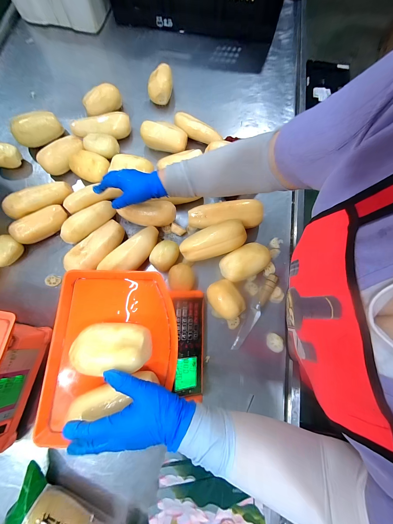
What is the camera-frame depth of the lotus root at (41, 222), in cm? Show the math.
Edges: (12, 238), (66, 213)
True span across the line of sight ≈ 15.2 cm
Apparent span = √((66 - 12)² + (238 - 213)²) = 60 px
Focal length ≈ 200 px
Distance = focal length · true span / apparent span = 200 · 15.2 / 60 = 50.7 cm
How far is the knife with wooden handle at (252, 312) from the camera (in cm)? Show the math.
Edges: (275, 274), (234, 349)
True span across the line of sight ≈ 20.5 cm
Apparent span = √((275 - 234)² + (349 - 274)²) = 85 px
Distance = focal length · true span / apparent span = 200 · 20.5 / 85 = 48.2 cm
